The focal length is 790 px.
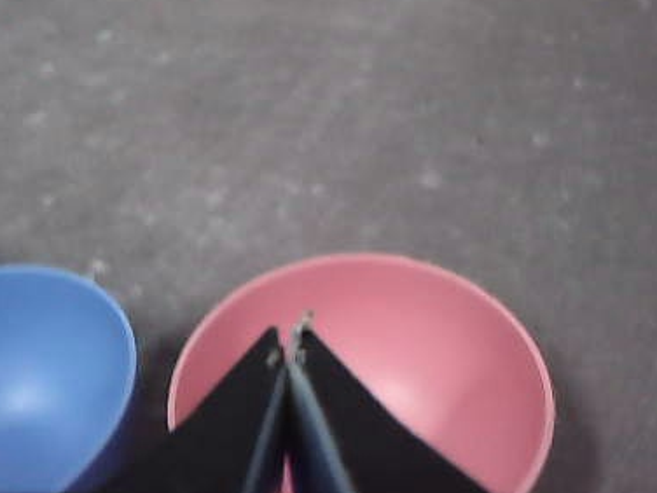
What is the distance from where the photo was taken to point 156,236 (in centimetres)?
50.1

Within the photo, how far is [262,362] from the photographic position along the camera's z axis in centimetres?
11.5

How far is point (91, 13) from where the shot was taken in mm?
757

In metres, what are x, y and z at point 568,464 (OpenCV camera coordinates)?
(0.109, 0.099, 0.374)

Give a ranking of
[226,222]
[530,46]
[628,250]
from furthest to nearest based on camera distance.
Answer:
[530,46], [226,222], [628,250]

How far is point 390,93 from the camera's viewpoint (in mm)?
615

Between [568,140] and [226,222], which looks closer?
[226,222]

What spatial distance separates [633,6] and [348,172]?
0.342 metres

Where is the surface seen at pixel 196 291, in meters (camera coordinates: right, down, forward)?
(-0.078, 0.026, 0.464)

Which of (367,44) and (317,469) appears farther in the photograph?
(367,44)

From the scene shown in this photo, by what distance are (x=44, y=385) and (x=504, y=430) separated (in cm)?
22.3

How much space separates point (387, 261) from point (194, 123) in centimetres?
28.0

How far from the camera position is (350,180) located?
0.537 m

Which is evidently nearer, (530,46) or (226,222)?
(226,222)

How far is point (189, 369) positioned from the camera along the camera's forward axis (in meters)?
0.333

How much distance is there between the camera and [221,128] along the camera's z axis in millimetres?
591

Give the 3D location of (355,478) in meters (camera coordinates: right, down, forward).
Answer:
(0.003, 0.024, 0.086)

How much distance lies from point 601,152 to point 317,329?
0.270 meters

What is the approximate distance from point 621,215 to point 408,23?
0.976 ft

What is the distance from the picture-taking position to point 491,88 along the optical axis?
614 mm

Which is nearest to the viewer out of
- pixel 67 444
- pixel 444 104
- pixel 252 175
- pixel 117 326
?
pixel 117 326

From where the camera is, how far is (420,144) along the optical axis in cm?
56.4

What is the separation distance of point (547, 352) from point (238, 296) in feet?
0.557
